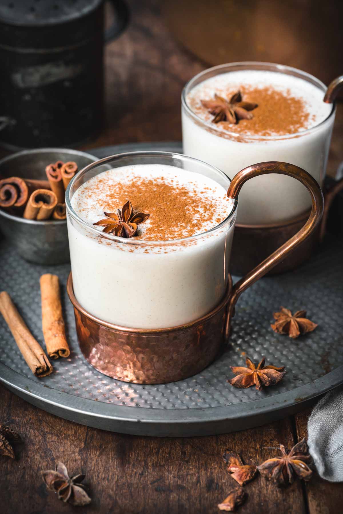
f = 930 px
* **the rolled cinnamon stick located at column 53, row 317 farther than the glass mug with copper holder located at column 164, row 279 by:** 0.069 meters
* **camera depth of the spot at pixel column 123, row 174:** 0.448 meters
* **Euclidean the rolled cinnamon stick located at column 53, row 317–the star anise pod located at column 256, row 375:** 0.109 meters
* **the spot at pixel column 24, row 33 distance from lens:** 0.569 meters
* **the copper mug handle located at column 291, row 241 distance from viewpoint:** 0.433 meters
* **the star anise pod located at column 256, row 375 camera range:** 0.440 meters
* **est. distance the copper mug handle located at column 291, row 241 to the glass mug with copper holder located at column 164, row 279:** 0.067 meters
